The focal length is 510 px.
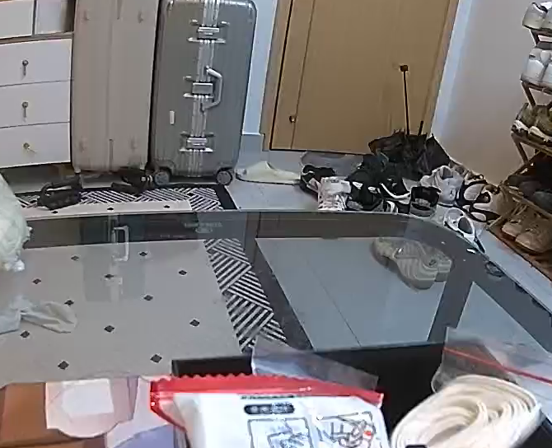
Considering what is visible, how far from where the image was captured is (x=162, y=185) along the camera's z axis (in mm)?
1918

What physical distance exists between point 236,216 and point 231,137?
54.00 inches

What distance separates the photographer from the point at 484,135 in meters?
2.33

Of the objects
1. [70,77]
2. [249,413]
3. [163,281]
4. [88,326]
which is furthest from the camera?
[70,77]

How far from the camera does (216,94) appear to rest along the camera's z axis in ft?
6.03

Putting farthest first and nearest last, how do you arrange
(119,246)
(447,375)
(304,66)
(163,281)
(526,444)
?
(304,66) > (119,246) > (163,281) > (447,375) > (526,444)

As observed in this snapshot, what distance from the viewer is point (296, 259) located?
20.70 inches

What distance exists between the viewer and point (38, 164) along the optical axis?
5.863 ft

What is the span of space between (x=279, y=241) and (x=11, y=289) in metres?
0.29

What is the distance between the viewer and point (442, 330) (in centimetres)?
42.5

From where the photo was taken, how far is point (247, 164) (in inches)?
88.13

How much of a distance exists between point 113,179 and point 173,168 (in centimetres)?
23.7

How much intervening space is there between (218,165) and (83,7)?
0.81 metres

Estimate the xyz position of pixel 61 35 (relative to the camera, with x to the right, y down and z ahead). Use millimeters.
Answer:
(-762, -709, 1620)

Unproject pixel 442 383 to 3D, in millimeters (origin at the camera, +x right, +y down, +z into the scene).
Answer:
(91, 85, 255)

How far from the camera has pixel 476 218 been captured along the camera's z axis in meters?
2.00

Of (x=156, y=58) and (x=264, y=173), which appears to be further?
(x=264, y=173)

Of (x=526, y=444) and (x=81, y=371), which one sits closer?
(x=526, y=444)

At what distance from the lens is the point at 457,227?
156.3 cm

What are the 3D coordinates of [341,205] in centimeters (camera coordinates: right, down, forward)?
(22.0, -6.5, 171.3)

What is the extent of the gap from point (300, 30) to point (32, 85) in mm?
1246

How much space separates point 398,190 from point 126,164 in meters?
1.06

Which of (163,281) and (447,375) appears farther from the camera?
(163,281)
